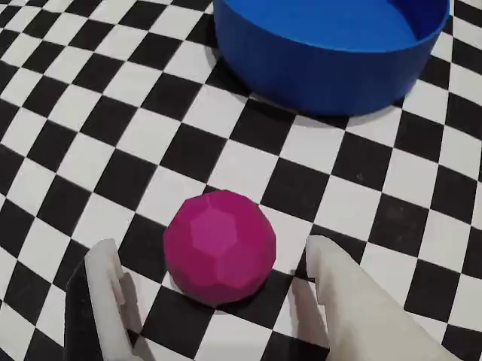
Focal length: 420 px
- the round blue tub camera range: 0.128 m
- estimated width of the pink ball: 0.033 m
- camera-nearest of the checkered cloth and the pink ball: the pink ball
